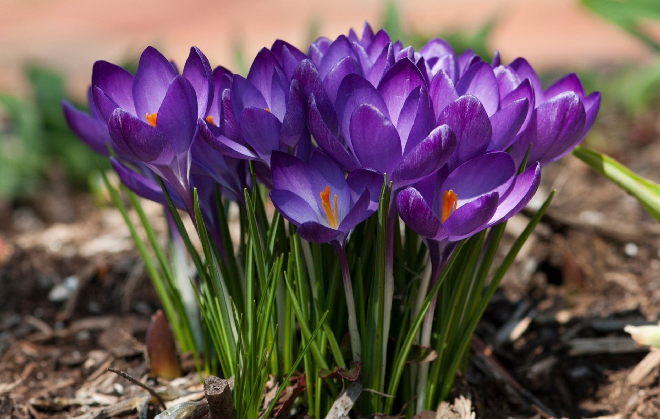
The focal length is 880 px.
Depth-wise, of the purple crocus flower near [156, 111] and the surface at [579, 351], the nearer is the purple crocus flower near [156, 111].
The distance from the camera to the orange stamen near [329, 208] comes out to 29 cm.
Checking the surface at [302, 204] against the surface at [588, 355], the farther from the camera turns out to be the surface at [588, 355].
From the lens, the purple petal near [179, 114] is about 29 cm away.
